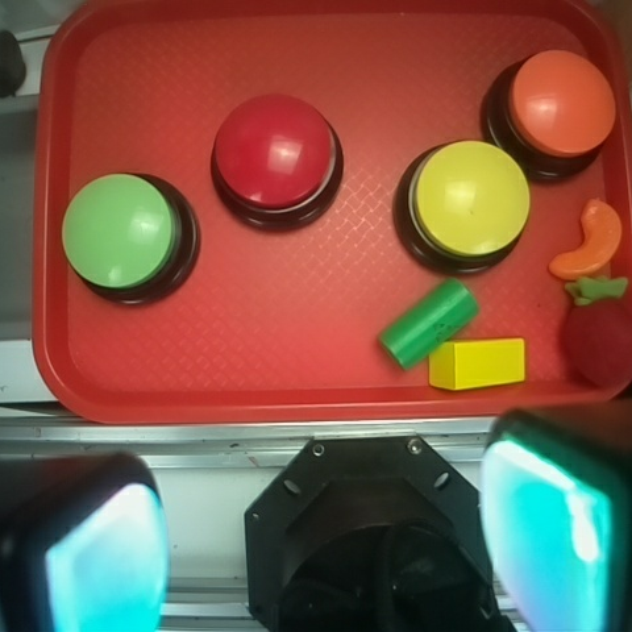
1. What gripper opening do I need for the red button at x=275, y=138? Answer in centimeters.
About 7.1 cm across.
